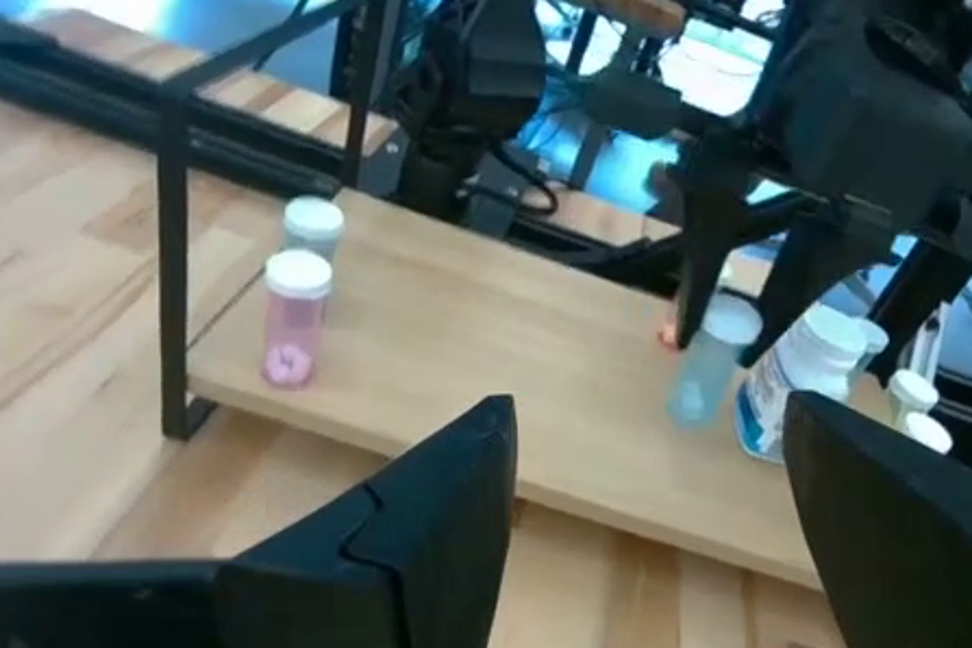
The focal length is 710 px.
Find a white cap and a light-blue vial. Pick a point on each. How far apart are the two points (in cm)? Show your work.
White cap: at (296, 270), depth ≈ 29.7 cm
Light-blue vial: at (731, 327), depth ≈ 29.9 cm
Gap in the image plane ≈ 18.5 cm
Depth gap = 29.9 − 29.7 = 0.2 cm
Distance = √(gap in the image plane² + depth gap²) = √(18.5² + 0.2²) = 18.5 cm
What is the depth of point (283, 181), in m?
0.510
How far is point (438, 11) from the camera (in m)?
0.451
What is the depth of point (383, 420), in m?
0.328
